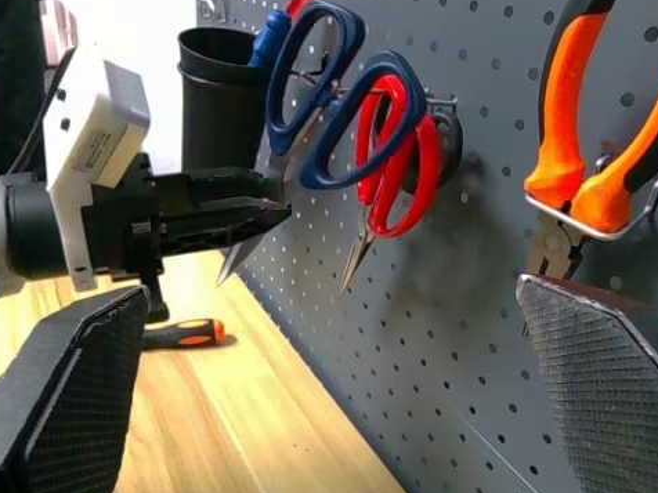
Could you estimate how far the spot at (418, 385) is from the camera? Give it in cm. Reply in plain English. The spot at (418, 385) is at a depth of 41.2 centimetres.
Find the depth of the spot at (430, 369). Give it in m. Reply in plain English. The spot at (430, 369) has a depth from the camera of 0.395 metres.
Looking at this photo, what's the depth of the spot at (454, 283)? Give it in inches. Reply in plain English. Looking through the camera, the spot at (454, 283) is about 13.8 inches away.
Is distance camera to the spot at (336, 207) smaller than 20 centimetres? No
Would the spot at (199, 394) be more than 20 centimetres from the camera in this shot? Yes
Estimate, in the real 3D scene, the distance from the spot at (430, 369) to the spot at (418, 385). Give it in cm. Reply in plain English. The segment joining the spot at (430, 369) and the spot at (418, 385) has a length of 2.5 centimetres.
